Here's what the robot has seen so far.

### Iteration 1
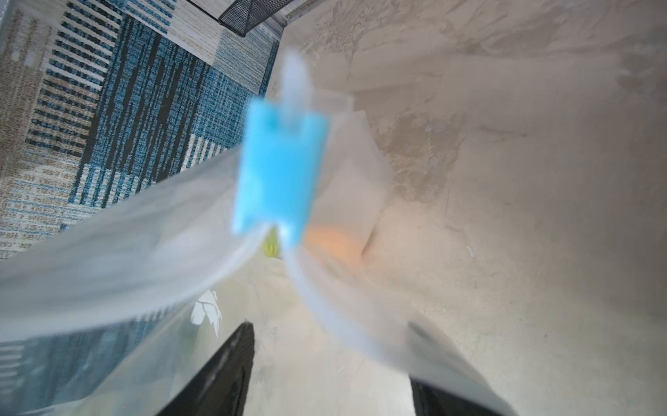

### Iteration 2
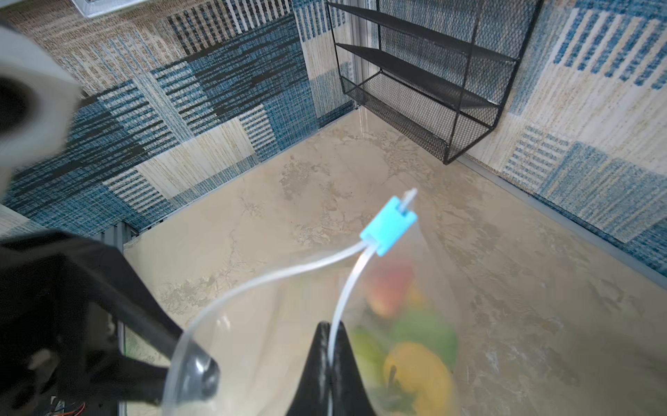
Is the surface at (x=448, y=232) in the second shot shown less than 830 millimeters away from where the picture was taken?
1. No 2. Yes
2
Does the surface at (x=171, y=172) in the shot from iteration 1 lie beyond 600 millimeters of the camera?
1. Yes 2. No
2
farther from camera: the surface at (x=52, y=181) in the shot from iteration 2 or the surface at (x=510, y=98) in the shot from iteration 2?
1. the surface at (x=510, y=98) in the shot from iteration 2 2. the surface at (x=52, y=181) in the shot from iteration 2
2
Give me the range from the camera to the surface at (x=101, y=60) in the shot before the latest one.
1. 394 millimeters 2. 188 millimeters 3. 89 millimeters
1
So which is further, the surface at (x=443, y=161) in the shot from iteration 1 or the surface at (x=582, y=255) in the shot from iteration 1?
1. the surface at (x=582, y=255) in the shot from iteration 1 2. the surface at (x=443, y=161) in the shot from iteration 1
2
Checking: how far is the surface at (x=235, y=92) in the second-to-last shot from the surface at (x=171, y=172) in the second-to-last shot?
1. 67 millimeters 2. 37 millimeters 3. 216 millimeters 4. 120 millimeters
3
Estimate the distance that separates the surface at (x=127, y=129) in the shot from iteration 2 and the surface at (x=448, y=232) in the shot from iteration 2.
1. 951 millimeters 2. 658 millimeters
2
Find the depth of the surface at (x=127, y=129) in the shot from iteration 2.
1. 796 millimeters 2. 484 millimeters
2
